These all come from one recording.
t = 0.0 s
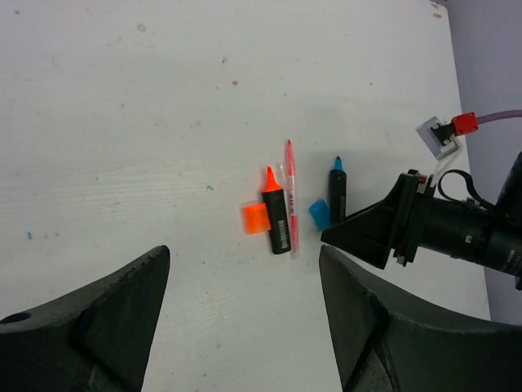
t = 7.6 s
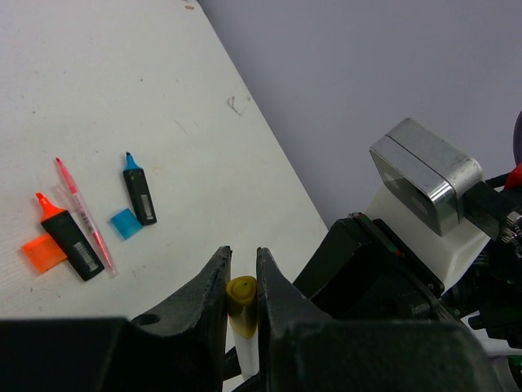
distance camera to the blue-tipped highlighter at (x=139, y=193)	39.8 centimeters
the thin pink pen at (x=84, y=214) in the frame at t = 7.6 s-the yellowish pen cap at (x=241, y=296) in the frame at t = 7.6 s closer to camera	the yellowish pen cap
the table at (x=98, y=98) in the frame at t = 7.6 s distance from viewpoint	42.1 centimeters
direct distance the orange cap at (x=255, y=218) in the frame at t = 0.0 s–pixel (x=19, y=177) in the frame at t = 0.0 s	21.4 centimeters
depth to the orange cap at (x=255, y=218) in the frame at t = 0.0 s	35.2 centimeters
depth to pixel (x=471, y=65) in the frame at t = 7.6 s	56.6 centimeters
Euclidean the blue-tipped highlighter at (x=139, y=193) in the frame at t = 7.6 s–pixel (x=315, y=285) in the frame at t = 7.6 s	29.6 centimeters
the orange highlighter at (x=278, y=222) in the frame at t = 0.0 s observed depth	36.3 centimeters
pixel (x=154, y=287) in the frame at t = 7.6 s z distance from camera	38.1 centimeters
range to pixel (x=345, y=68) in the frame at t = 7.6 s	66.7 centimeters
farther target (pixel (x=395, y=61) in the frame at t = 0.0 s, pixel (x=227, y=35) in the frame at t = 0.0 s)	pixel (x=395, y=61) in the frame at t = 0.0 s
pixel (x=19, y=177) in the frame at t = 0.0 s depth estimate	24.8 centimeters
